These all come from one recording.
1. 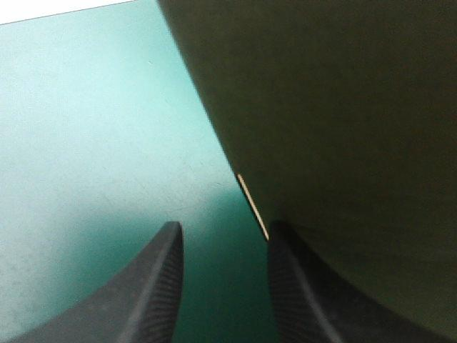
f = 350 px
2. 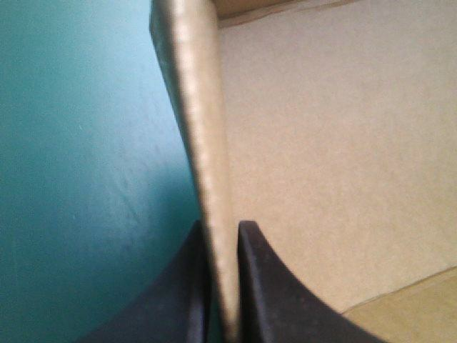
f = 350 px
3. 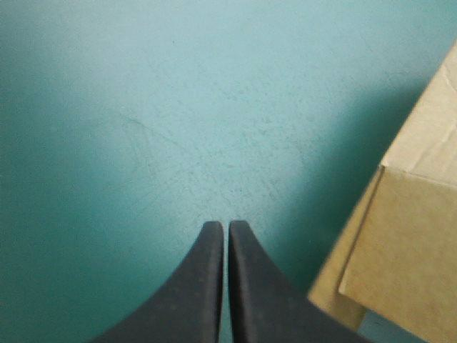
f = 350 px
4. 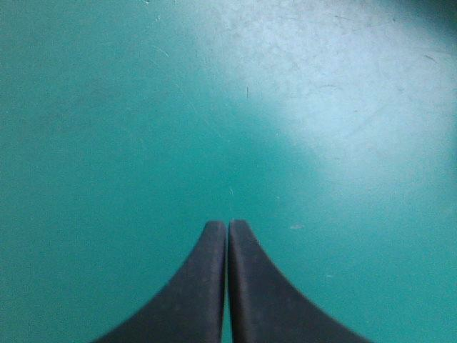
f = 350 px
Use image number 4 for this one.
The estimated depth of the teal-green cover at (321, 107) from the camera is 22.9 cm.
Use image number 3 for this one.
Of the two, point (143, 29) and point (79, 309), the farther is point (143, 29).
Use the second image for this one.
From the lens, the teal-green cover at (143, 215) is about 27.7 cm away.
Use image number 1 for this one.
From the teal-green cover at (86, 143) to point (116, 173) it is 5.3 cm.
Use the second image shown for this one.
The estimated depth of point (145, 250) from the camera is 26.9 cm.
